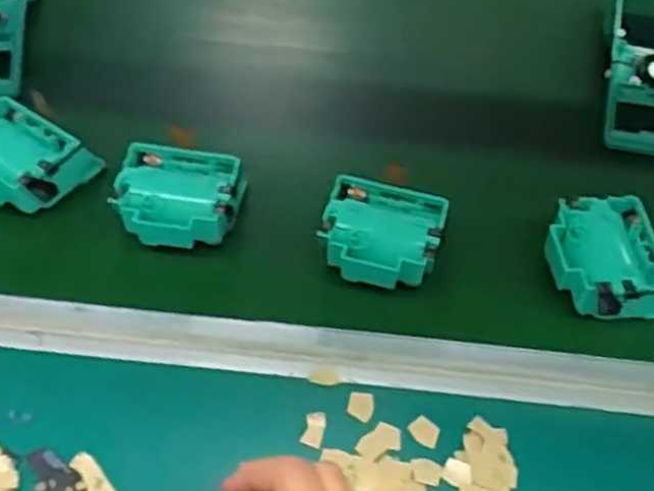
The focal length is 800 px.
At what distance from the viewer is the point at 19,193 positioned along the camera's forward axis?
20.48 inches

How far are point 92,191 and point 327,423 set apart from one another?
237 mm

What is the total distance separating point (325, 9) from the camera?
2.588ft

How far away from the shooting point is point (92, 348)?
478 millimetres

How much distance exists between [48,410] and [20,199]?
148 mm

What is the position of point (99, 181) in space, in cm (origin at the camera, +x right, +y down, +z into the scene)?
(-15.9, -4.4, 56.3)

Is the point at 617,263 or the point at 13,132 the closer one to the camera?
the point at 617,263

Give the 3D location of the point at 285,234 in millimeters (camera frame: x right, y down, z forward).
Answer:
(-28, -7, 545)

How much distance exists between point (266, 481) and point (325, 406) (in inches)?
3.87

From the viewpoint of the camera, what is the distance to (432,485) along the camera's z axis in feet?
1.43

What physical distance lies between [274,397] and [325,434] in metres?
0.04

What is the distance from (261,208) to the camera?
0.56 metres

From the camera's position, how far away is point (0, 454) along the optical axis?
433 millimetres

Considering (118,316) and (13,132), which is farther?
(13,132)

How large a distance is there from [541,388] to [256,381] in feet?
0.55

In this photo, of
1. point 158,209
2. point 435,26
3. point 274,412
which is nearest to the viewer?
point 274,412

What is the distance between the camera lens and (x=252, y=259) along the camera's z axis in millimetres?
534

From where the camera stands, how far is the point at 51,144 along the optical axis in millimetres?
543

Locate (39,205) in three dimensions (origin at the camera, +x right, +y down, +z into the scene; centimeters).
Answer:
(-19.2, -2.6, 53.6)

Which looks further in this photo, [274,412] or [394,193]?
[394,193]

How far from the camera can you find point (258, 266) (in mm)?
532

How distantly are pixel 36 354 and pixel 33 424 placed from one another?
48 millimetres

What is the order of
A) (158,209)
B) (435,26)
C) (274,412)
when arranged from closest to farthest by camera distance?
(274,412) < (158,209) < (435,26)
